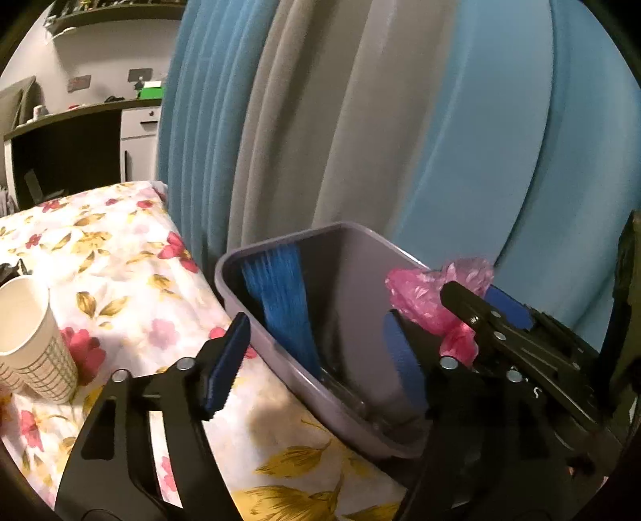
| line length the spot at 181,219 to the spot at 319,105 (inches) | 26.4 |
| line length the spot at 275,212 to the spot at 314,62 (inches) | 9.4 |
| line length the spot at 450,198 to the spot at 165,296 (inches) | 12.4 |
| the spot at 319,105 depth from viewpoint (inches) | 11.5 |
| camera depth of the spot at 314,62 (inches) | 10.1 |
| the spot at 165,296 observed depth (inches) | 7.6 |
